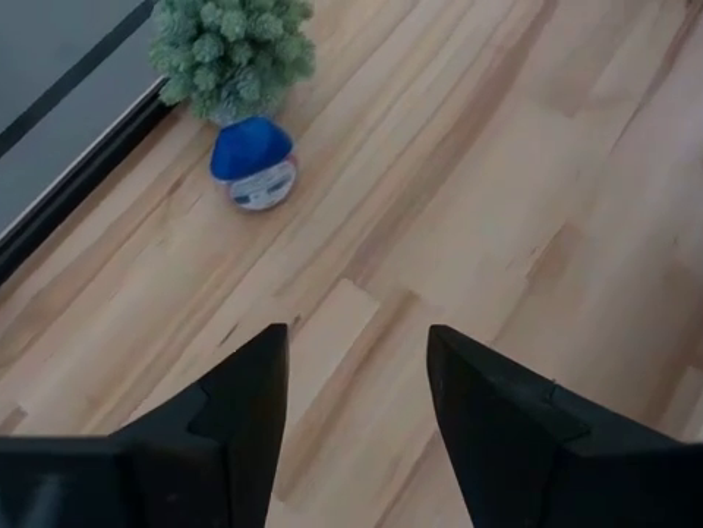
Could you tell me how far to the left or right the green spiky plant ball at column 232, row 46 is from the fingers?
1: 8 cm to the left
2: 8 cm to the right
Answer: 1: 8 cm to the left
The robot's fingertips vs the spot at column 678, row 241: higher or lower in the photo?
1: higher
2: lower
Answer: 2: lower
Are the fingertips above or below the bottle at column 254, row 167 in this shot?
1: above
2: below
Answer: 2: below
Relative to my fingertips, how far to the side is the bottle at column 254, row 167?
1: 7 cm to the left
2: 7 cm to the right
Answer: 1: 7 cm to the left
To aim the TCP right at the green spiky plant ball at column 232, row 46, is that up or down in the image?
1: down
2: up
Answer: 2: up
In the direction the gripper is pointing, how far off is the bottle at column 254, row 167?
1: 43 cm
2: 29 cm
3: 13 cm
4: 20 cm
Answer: 2: 29 cm
